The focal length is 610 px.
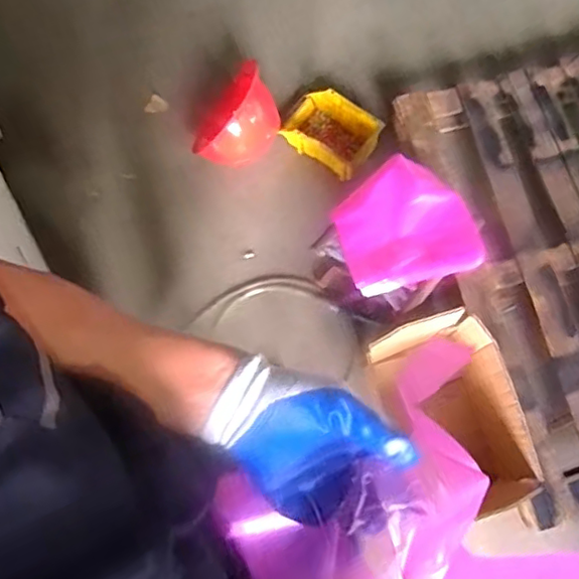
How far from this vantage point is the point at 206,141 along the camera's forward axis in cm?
148.8

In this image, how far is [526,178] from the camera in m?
1.409

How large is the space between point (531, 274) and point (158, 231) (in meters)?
0.933

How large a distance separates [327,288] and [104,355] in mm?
1071

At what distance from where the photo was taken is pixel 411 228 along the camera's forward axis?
1.247 meters

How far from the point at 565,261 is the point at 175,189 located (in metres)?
0.994

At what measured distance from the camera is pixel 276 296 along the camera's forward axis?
4.902ft

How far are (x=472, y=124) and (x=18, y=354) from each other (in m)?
1.398

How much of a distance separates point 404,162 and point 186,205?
24.68 inches

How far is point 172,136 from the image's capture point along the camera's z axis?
1709 mm

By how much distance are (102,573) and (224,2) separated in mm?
1866

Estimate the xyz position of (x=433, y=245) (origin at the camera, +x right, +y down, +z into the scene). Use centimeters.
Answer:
(29.7, -9.3, 122.9)

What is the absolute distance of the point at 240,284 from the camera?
153.3cm

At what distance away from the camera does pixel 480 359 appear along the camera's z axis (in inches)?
47.92

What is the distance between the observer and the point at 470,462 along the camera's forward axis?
560 millimetres

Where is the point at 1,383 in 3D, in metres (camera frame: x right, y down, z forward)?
(-0.115, 0.036, 0.261)

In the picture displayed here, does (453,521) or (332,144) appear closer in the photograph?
(453,521)

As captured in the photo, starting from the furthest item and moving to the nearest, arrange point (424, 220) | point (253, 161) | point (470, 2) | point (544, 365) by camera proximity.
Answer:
1. point (470, 2)
2. point (253, 161)
3. point (544, 365)
4. point (424, 220)

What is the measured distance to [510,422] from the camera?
3.801ft

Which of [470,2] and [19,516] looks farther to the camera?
[470,2]

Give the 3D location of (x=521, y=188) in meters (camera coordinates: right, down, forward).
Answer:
(0.557, -0.243, 1.406)

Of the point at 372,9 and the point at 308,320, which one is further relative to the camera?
the point at 372,9

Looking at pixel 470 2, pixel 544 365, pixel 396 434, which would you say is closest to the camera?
pixel 396 434
